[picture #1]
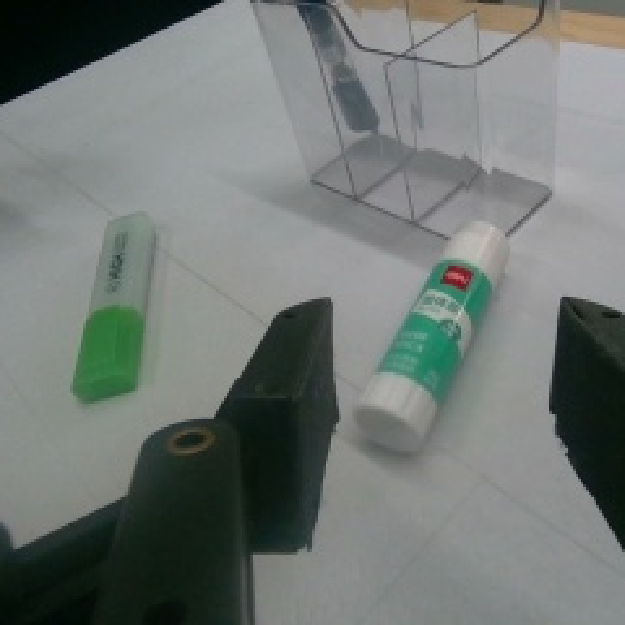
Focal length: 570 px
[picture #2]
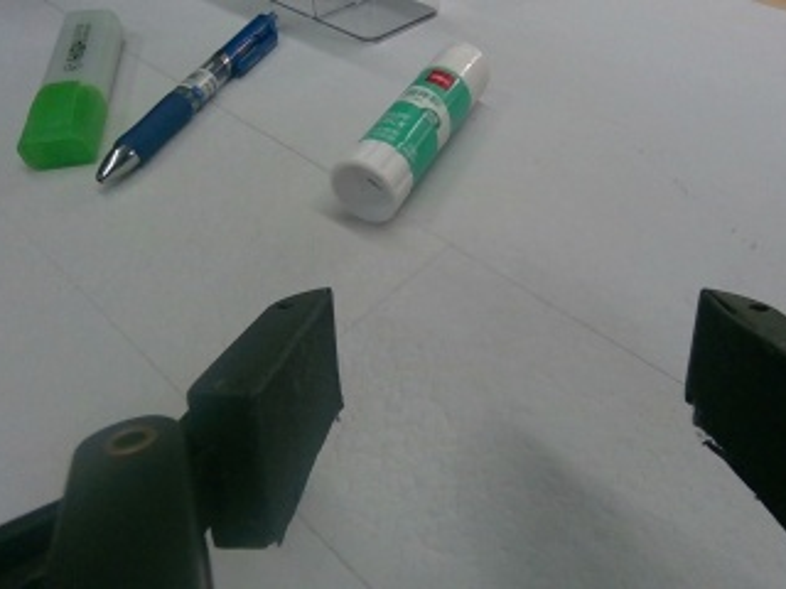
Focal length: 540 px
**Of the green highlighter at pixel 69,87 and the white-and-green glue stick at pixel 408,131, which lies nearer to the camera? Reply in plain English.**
Comparing how far the green highlighter at pixel 69,87 and the white-and-green glue stick at pixel 408,131 are from the camera, the nearer is the white-and-green glue stick.

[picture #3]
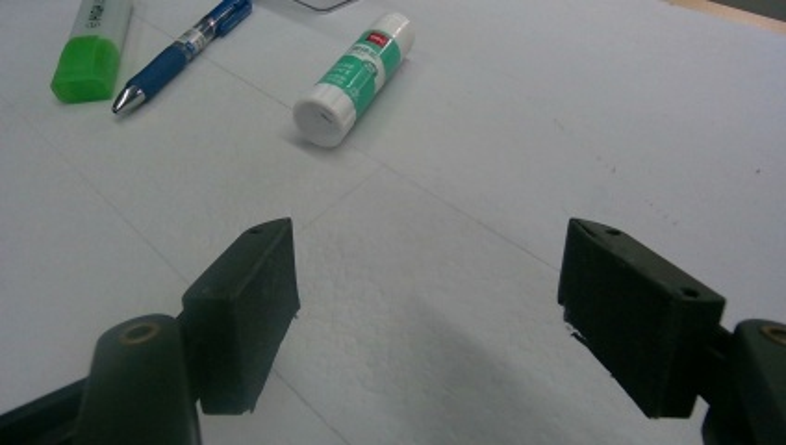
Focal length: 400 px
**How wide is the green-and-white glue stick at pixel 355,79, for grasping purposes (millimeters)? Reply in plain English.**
Edge to edge, the green-and-white glue stick at pixel 355,79 spans 24 mm.

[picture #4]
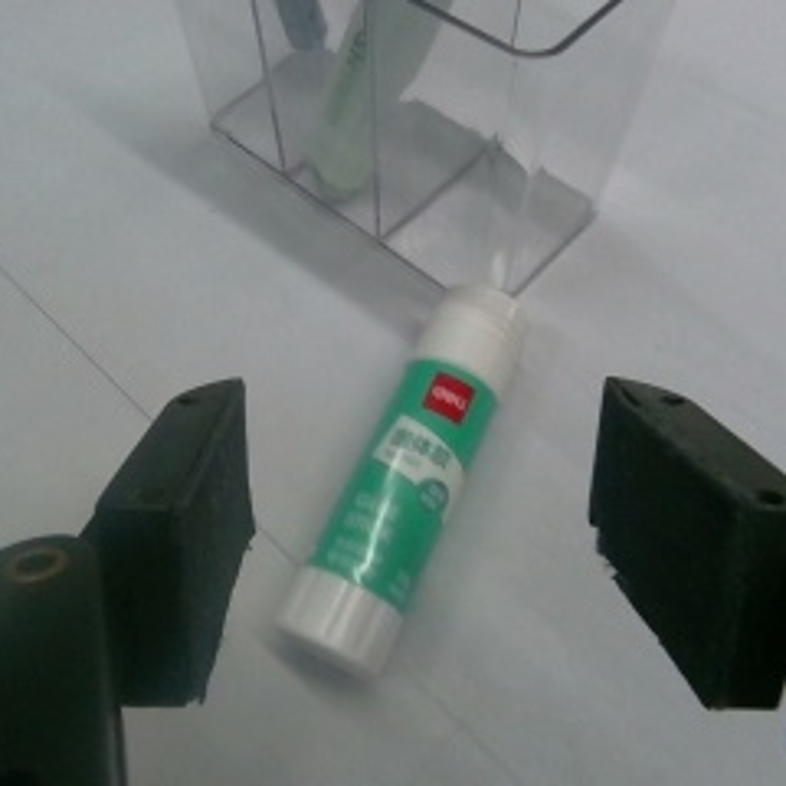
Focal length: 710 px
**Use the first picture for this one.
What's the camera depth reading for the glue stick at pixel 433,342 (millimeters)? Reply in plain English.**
The estimated depth of the glue stick at pixel 433,342 from the camera is 193 mm.

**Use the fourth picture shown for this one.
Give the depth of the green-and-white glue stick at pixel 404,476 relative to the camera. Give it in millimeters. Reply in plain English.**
The green-and-white glue stick at pixel 404,476 sits 158 mm from the camera.

